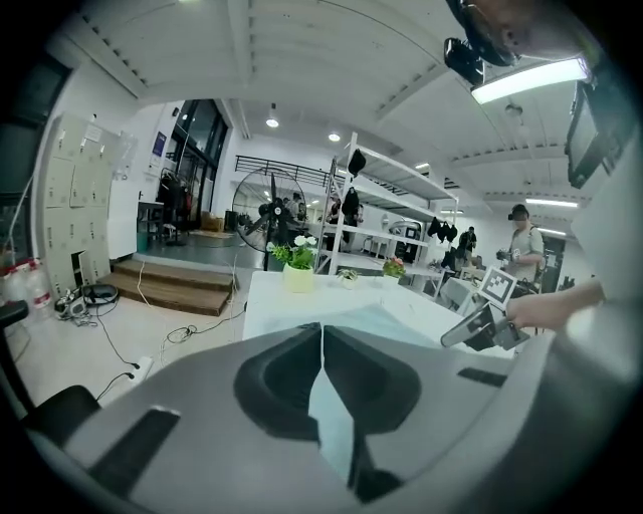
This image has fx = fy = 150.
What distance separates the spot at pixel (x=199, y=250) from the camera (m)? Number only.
2.229
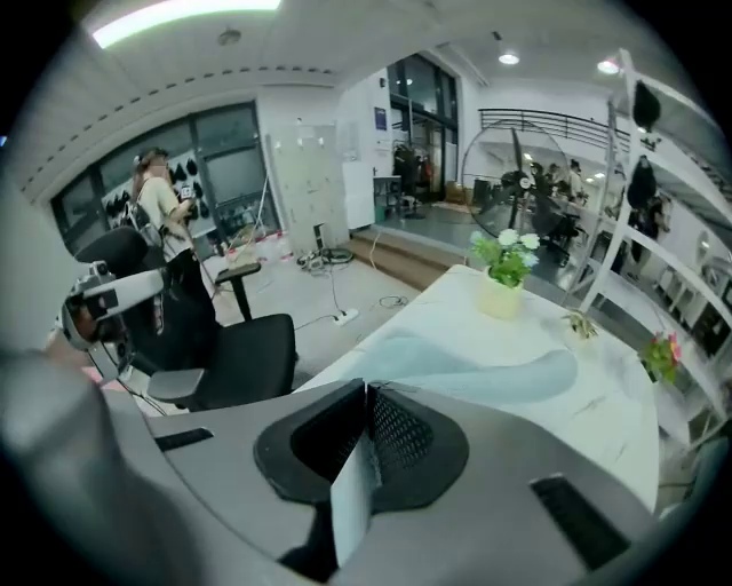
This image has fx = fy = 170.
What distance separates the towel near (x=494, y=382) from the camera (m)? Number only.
0.221
